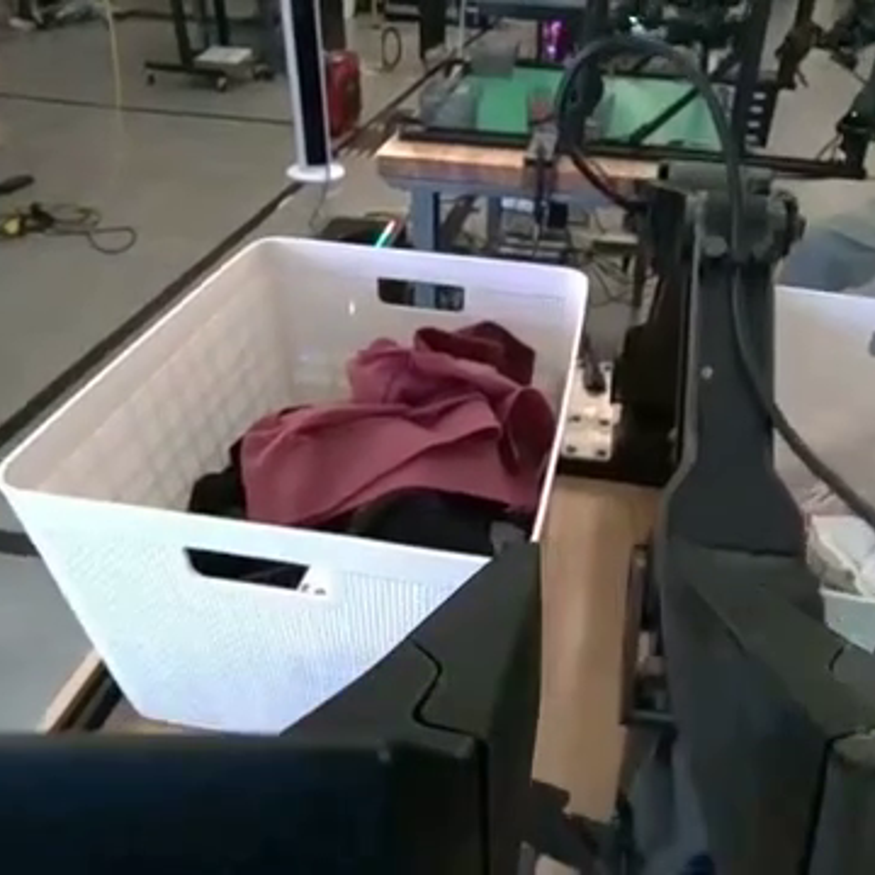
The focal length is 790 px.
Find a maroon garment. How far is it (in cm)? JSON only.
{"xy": [443, 426], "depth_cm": 56.1}
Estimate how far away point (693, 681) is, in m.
0.092
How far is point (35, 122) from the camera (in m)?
4.407
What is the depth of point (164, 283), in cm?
301.3
